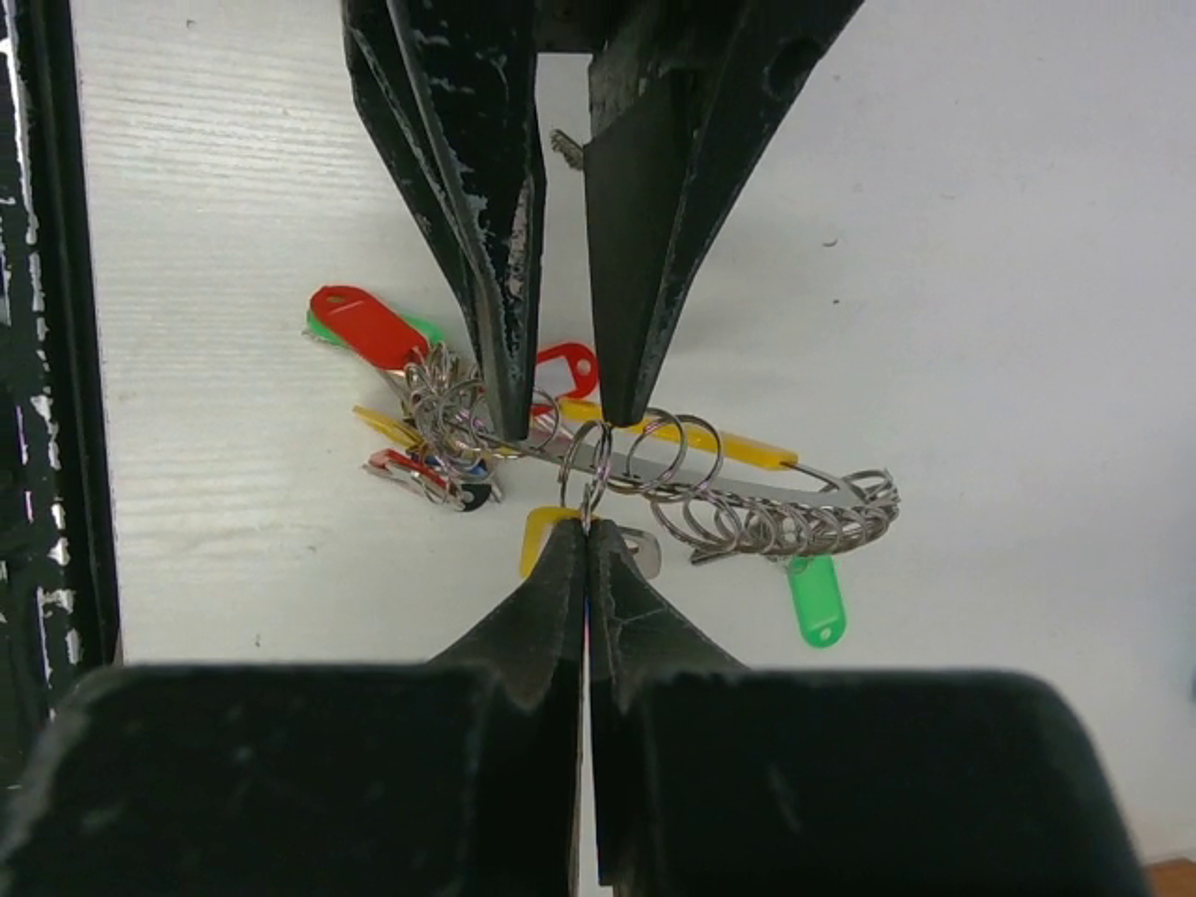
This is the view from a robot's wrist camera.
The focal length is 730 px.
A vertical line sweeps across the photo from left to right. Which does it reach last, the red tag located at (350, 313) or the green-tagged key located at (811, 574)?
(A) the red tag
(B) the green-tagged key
B
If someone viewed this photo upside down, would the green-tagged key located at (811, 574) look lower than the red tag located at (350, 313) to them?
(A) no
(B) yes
A
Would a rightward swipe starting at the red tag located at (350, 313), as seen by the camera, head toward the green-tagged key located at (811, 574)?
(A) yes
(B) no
A
